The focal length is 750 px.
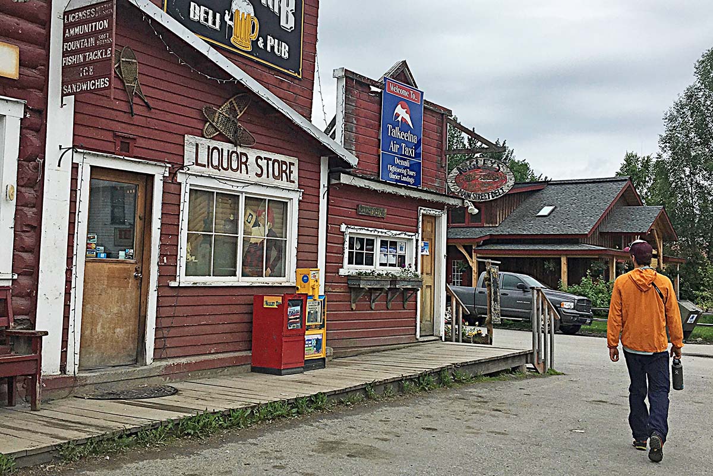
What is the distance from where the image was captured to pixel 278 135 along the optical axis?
9.91m

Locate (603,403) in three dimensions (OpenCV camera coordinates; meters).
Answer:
(3.13, 2.09, 9.48)

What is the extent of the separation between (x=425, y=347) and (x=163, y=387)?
18.6 feet

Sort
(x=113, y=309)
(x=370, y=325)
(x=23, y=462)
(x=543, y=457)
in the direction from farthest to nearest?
(x=370, y=325) > (x=113, y=309) > (x=543, y=457) > (x=23, y=462)

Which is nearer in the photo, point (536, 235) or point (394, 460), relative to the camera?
point (394, 460)

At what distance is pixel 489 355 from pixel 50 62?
755 centimetres

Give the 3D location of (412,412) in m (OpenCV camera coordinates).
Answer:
(0.62, 1.93, 8.33)

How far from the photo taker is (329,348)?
429 inches

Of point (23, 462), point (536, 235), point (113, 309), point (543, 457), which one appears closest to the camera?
point (23, 462)

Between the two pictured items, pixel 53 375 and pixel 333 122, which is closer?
pixel 53 375

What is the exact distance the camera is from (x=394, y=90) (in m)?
12.8

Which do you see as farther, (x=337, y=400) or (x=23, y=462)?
(x=337, y=400)

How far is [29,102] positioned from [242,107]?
2.87 meters

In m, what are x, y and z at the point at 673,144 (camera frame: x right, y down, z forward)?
(16.13, -4.73, 38.09)

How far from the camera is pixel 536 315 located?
12.5m

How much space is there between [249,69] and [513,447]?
19.2 ft

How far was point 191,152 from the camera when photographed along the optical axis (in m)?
8.79

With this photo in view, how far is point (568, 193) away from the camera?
34156 millimetres

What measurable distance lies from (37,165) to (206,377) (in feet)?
10.4

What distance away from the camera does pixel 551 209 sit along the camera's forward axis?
3253cm

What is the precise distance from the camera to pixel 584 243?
29.8 m

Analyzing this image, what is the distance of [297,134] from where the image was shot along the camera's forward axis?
10188mm

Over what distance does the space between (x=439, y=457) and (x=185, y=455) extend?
2066mm
